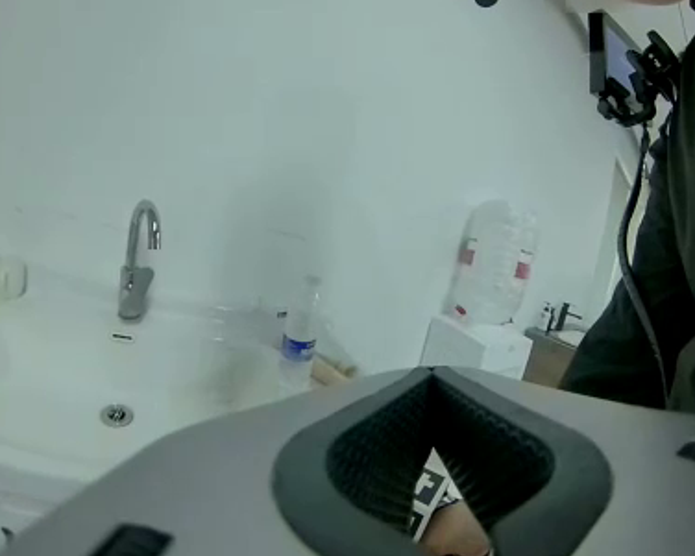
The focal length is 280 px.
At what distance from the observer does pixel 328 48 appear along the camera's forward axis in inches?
24.44

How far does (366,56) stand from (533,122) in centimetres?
91.1

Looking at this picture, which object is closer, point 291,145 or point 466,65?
point 291,145

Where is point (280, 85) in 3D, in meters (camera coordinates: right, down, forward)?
(-0.194, -0.466, 0.615)

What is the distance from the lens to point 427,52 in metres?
0.721

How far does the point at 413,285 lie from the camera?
95.0cm

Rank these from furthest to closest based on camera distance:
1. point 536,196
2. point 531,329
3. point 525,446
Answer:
point 531,329, point 536,196, point 525,446

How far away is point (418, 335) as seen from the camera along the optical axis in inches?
40.34

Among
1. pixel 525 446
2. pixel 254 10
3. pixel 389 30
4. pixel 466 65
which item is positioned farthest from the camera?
pixel 466 65

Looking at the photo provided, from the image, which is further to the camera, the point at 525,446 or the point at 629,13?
the point at 629,13

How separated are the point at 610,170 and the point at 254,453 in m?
2.772

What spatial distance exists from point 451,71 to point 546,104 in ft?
2.318

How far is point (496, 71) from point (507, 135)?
0.946 feet

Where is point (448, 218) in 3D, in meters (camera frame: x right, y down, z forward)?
(0.356, -0.211, 0.936)

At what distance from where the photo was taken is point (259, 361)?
673 mm

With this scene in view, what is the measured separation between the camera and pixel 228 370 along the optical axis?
63.7 centimetres

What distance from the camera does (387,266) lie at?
0.889 m

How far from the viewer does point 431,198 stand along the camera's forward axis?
2.904 ft

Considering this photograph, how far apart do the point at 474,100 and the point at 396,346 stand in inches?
38.38

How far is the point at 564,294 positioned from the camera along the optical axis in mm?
1518

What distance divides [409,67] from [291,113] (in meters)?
0.419

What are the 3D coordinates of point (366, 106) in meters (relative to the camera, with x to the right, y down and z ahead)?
(0.034, -0.491, 0.714)

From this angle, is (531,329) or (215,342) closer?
(215,342)
